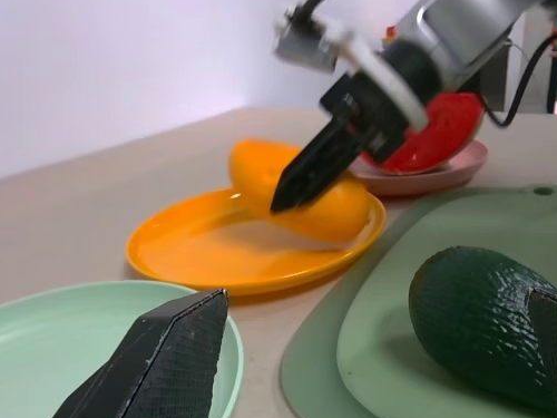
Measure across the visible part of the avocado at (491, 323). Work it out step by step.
Real span ≈ 5.3 cm
Opposite edges: (470, 381), (515, 261)
Apparent span = sqrt((515 - 470)^2 + (381 - 261)^2) = 128 px
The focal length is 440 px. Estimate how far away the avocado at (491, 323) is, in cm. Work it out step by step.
Distance from the camera = focal length * real span / apparent span = 440 * 5.3 / 128 = 18.2 cm
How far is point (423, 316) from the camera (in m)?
0.181
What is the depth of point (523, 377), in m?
0.159
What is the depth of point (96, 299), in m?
0.270
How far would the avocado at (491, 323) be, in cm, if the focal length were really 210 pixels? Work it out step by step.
Distance from the camera = focal length * real span / apparent span = 210 * 5.3 / 128 = 8.7 cm
